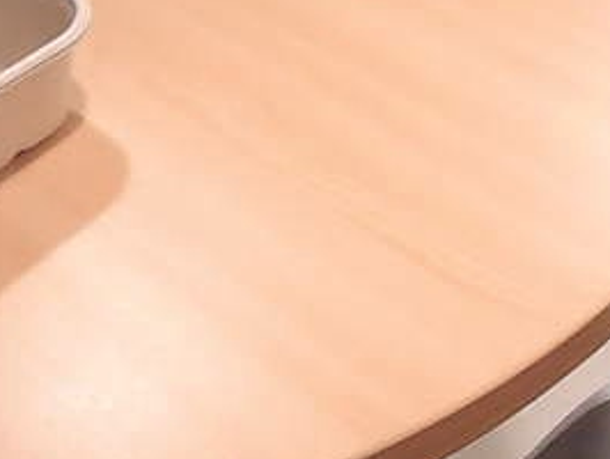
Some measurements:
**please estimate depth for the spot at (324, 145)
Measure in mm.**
Its depth is about 449 mm.

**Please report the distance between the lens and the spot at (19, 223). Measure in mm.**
416 mm from the camera.

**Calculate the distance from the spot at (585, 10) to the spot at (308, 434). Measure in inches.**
The distance is about 12.1 in.

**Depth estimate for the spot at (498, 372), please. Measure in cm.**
It's 34.8 cm away.

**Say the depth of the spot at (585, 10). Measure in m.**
Estimated at 0.534 m.

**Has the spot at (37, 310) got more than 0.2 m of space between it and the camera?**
Yes

